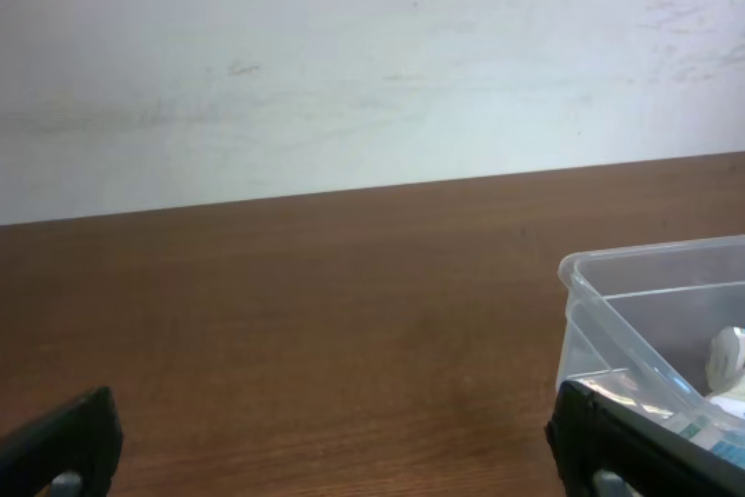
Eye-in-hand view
Laterally, the container at pixel [658, 296] lies away from the gripper tips by 203 millimetres to the right.
Projected onto the approach axis, the distance from the fingertips to the container at pixel [658, 296] comes to 170 millimetres.
